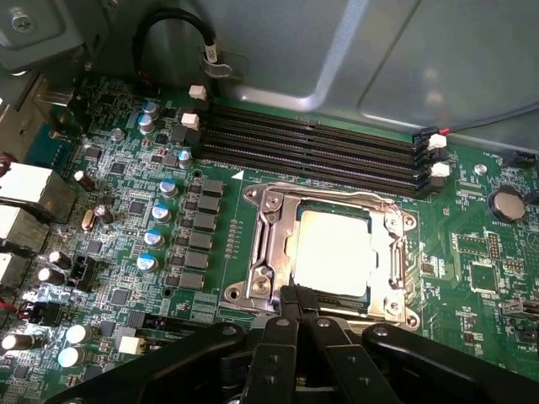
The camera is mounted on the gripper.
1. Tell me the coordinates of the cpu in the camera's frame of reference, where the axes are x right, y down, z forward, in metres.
0.033, 0.024, 0.173
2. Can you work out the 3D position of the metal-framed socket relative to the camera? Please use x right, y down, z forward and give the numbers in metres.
-0.004, 0.025, 0.171
